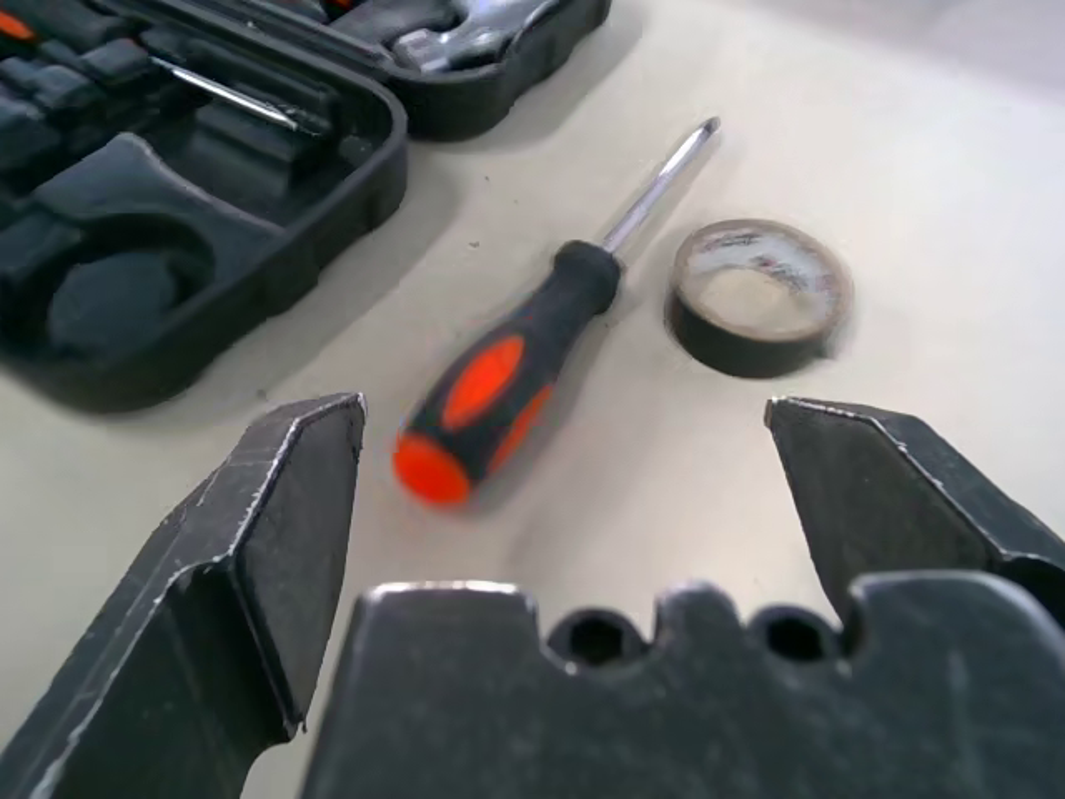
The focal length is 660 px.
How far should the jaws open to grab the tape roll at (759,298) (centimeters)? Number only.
4.9

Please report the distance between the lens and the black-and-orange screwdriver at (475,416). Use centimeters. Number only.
16.0

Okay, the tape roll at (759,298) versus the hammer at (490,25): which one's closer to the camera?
tape roll

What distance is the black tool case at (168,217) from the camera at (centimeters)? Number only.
19.1

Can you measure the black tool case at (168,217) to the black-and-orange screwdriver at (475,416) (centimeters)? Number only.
11.3

